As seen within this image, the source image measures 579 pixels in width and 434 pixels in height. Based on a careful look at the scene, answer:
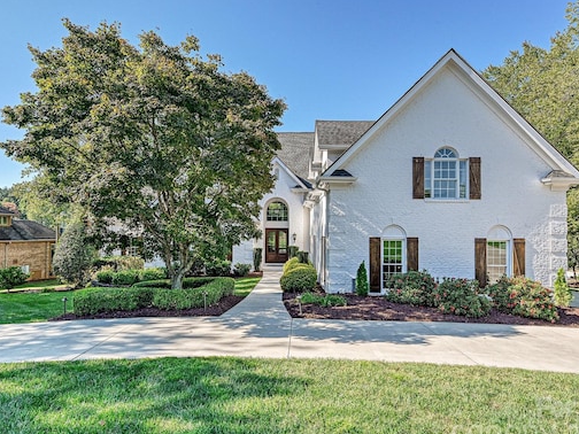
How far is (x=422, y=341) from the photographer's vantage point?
25.4 ft

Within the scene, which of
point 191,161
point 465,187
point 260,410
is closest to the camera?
point 260,410

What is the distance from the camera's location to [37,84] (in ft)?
31.3

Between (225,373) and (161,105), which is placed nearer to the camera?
(225,373)

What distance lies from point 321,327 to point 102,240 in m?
7.76

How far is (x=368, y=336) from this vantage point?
8041mm

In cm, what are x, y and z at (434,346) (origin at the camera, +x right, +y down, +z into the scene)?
(318, 283, 741)

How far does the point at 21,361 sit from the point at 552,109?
84.0 feet

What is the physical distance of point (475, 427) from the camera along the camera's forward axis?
3997 millimetres

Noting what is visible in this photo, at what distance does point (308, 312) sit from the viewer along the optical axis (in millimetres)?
10390

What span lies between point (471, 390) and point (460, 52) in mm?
12419

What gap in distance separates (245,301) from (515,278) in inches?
366

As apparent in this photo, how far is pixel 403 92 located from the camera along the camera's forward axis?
13.1 metres

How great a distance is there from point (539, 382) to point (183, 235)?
28.6 feet

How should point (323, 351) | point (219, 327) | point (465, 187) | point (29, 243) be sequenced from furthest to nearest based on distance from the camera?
point (29, 243), point (465, 187), point (219, 327), point (323, 351)

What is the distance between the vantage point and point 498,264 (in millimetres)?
13360

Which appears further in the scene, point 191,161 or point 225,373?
point 191,161

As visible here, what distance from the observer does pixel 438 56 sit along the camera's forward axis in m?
13.0

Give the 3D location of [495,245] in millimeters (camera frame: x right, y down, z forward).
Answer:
(8108, 1114, 13381)

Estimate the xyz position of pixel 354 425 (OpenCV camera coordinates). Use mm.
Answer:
(762, 2456, 3975)

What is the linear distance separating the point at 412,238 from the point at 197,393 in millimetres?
10554

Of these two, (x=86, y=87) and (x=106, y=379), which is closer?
(x=106, y=379)

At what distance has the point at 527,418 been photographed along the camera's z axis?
13.9 ft
